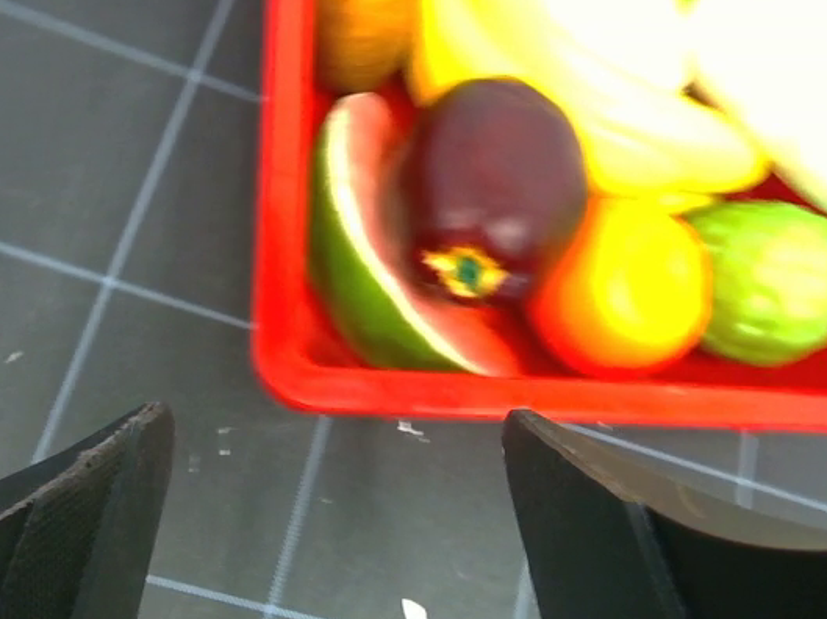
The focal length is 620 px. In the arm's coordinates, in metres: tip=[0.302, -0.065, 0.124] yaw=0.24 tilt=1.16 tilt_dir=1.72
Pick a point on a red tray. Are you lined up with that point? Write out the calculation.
Red tray: pixel (304, 360)
Where the gripper would land if it went straight down: (285, 467)
Error right in the picture: about -0.004 m
Error up in the picture: about 0.024 m
Picture right, in the arm's axes = (cos(yaw), sin(yaw)) = (cos(0.24), sin(0.24)) = (0.971, 0.238)
Picture up, in the arm's axes = (-sin(yaw), cos(yaw)) = (-0.238, 0.971)
Move = error right * picture right + error up * picture up = -0.004 * (0.971, 0.238) + 0.024 * (-0.238, 0.971) = (-0.010, 0.022) m
New position = tip + move = (0.302, -0.065) + (-0.010, 0.022) = (0.292, -0.043) m
Distance to move = sqrt((-0.010)^2 + 0.022^2) = 0.024 m
Lined up (within 0.02 m)? 0.024 >= 0.02, so no
